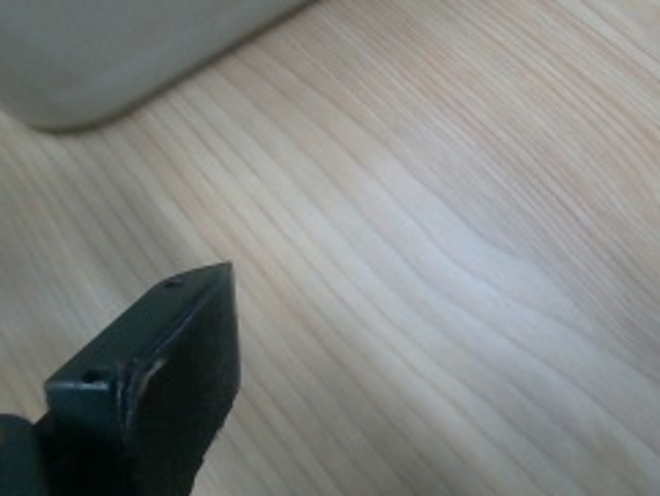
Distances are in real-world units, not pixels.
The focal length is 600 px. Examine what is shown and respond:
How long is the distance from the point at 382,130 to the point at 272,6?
5.7 cm

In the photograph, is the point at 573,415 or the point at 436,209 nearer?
the point at 573,415

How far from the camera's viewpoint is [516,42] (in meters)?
0.181

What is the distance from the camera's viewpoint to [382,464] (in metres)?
0.124

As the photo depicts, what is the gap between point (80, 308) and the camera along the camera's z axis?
158 millimetres

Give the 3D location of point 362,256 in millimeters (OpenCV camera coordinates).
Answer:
(9, 2, 151)

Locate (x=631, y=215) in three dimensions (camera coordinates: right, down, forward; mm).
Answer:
(77, -8, 143)

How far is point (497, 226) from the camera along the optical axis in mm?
149

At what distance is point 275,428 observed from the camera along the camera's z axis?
0.132m

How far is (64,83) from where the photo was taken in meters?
0.174

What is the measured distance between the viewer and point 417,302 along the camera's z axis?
0.142m

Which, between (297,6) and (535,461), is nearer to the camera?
(535,461)

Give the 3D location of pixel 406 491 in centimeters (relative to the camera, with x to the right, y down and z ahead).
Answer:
(1.6, 5.1, 12.0)

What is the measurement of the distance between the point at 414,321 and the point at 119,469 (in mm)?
90

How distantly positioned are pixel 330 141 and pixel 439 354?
0.235ft

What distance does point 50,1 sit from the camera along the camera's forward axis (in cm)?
15.5

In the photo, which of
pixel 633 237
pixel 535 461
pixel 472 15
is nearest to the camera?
pixel 535 461

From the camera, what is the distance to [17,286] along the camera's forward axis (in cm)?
16.5

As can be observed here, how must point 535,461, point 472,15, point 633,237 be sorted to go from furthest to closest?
point 472,15, point 633,237, point 535,461

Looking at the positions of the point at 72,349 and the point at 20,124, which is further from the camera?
the point at 20,124

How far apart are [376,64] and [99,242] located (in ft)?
0.314

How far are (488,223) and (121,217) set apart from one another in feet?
0.326

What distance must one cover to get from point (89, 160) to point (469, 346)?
0.123 meters
